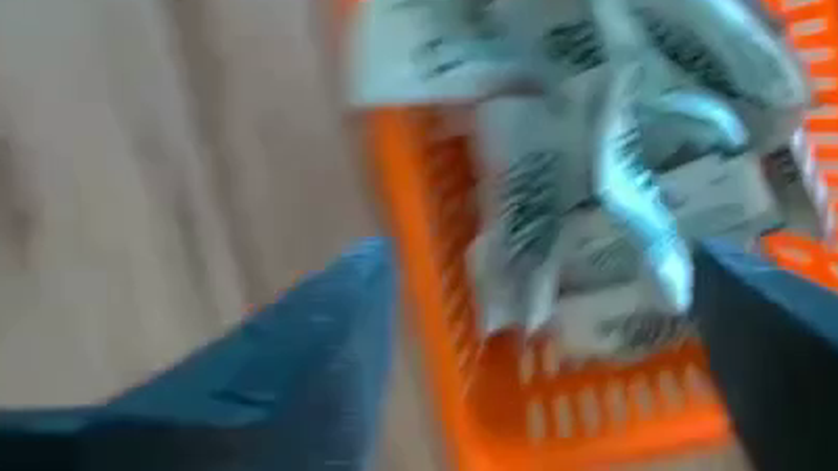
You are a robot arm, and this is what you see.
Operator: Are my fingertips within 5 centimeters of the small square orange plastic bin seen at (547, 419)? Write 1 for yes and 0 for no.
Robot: 0
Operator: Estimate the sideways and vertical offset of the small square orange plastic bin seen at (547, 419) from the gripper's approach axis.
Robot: 0.5 centimeters right, then 6.7 centimeters down
